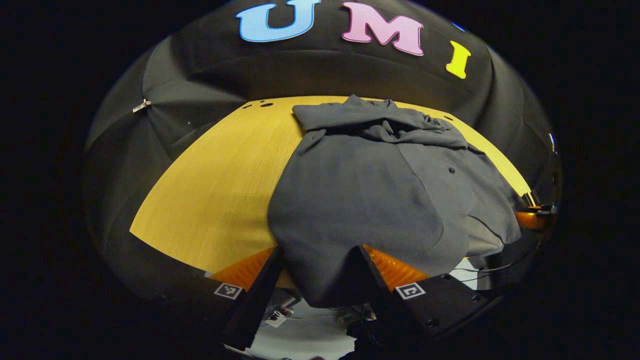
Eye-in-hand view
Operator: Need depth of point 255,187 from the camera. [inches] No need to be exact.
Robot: Point 255,187 sits about 8in away.
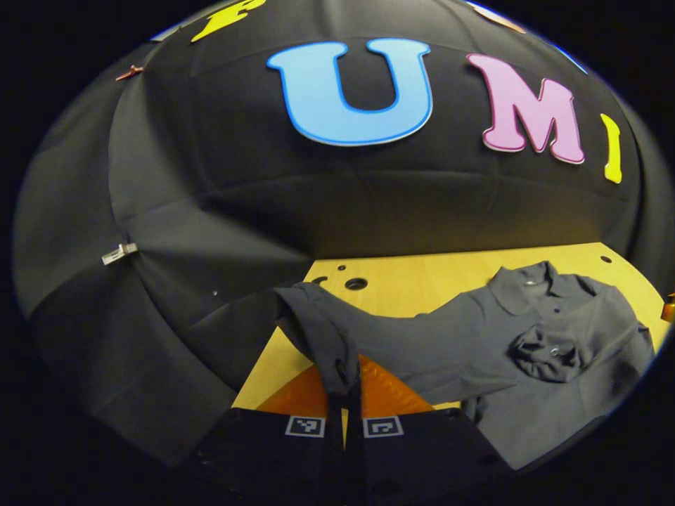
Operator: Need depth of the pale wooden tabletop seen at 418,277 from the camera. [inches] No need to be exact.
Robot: The pale wooden tabletop seen at 418,277 sits about 20in away.
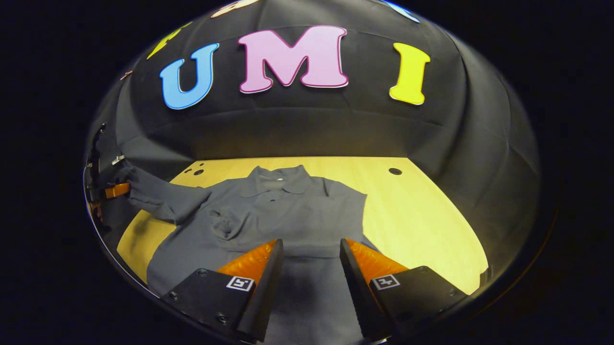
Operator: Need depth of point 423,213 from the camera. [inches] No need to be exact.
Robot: Point 423,213 sits about 13in away.
